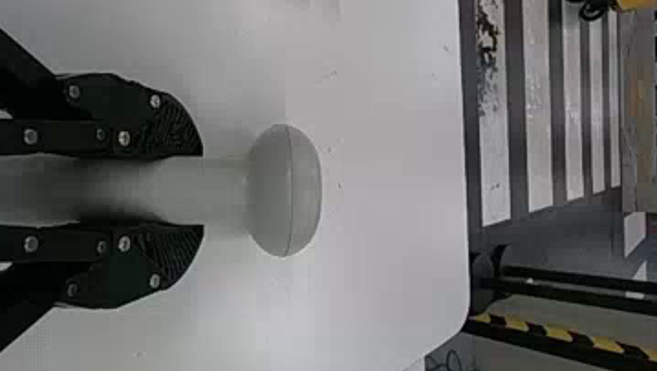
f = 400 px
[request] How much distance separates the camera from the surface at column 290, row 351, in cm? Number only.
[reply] 27.9
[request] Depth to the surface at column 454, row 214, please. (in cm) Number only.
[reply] 44.5
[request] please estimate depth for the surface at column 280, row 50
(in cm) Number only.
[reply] 27.4
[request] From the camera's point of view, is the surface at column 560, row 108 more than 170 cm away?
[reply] yes
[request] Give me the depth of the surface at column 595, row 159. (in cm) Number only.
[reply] 407.0
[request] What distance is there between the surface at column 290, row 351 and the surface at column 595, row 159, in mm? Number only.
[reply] 4716
